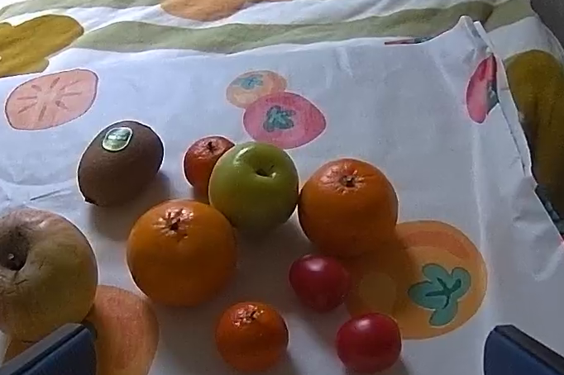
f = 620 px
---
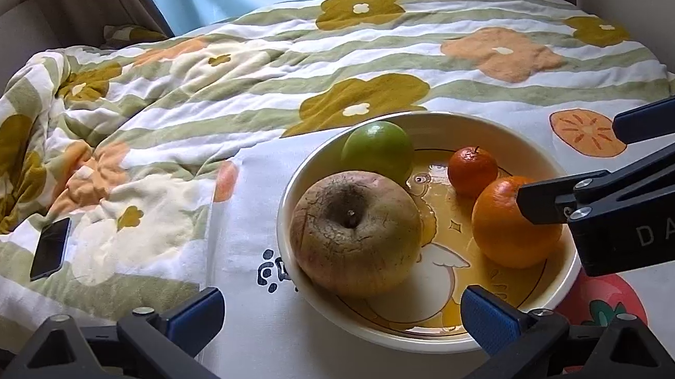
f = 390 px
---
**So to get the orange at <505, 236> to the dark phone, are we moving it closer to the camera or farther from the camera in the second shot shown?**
Farther

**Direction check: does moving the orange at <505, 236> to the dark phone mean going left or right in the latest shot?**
Left

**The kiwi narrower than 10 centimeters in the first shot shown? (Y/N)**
Y

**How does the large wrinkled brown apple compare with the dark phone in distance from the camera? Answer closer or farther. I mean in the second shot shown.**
Closer

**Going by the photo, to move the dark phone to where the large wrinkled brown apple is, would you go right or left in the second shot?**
Right

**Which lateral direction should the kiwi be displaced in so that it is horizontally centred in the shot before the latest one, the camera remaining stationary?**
Right

